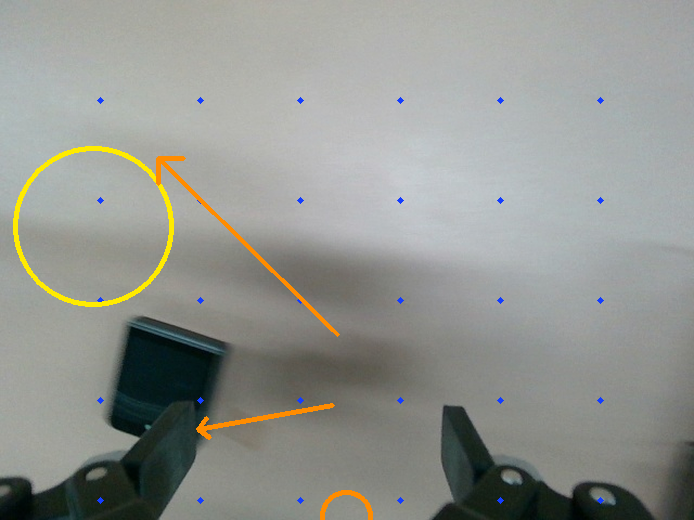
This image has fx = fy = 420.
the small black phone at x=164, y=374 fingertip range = 181 mm
